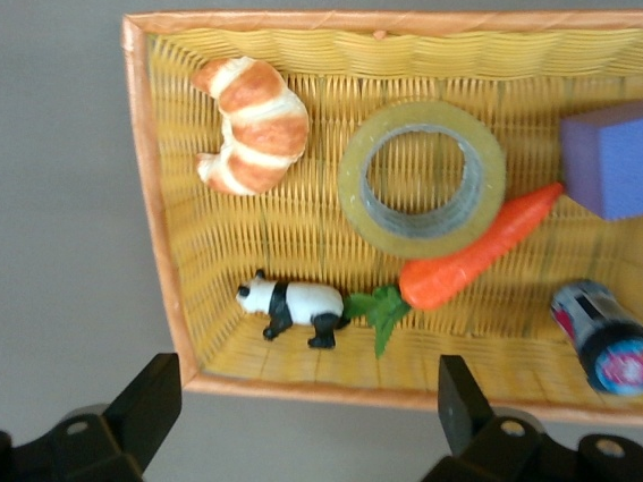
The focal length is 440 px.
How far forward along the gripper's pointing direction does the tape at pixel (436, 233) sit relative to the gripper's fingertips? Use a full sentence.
Counting only the direction the gripper points, the tape at pixel (436, 233) is ahead of the jaw tips by 15.5 cm.
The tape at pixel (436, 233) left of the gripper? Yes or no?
no
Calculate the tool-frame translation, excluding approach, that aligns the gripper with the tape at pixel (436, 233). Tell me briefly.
Go 8.1 cm to the right and 3.6 cm up.
